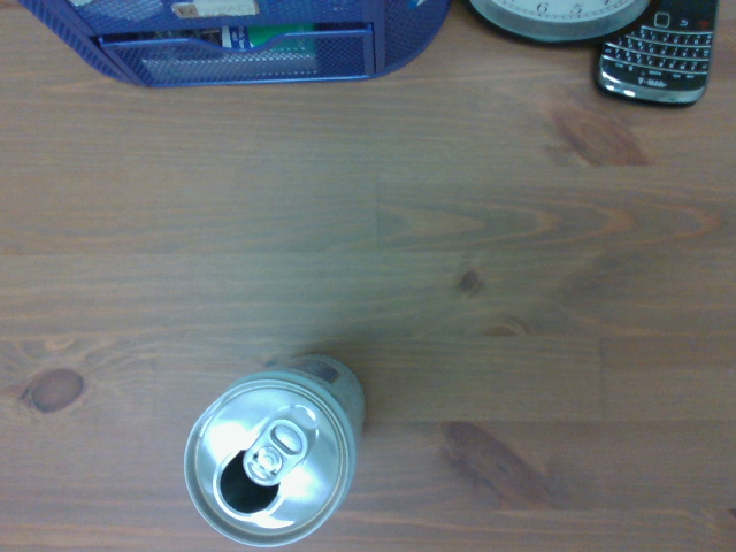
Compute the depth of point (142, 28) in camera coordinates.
31.0cm from the camera.
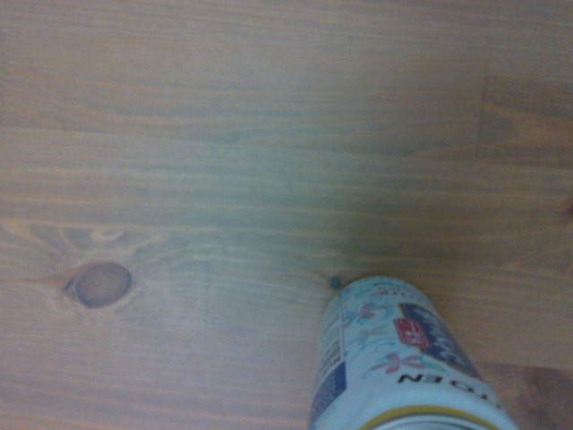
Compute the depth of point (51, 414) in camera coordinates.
27.3cm from the camera.
